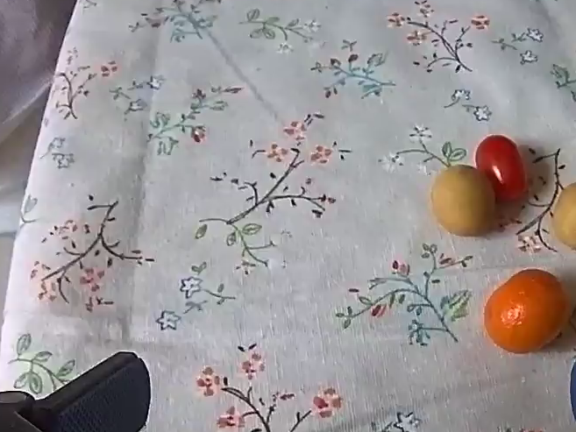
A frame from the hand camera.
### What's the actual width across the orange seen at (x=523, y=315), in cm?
approximately 3.2 cm

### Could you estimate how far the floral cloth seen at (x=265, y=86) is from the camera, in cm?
approximately 32.4 cm

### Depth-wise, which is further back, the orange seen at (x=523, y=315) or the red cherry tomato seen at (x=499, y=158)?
the red cherry tomato

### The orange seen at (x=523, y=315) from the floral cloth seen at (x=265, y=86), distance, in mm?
approximately 176 mm

